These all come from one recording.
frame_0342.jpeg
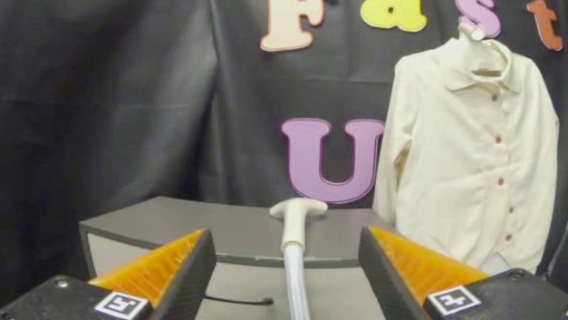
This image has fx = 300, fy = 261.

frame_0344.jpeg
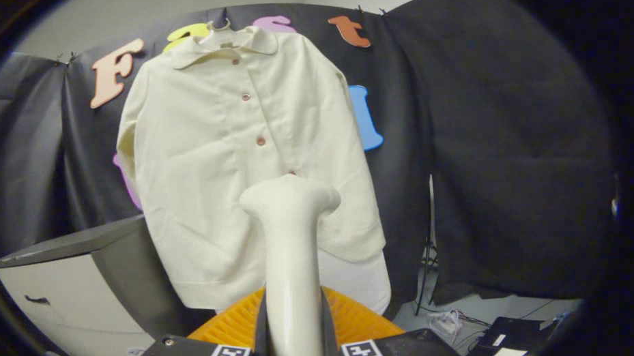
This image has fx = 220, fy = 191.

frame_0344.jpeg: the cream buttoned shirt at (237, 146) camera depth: 13.8 inches
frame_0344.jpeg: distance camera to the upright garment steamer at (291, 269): 4.7 inches
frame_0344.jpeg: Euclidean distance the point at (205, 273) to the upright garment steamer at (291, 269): 10.1 inches
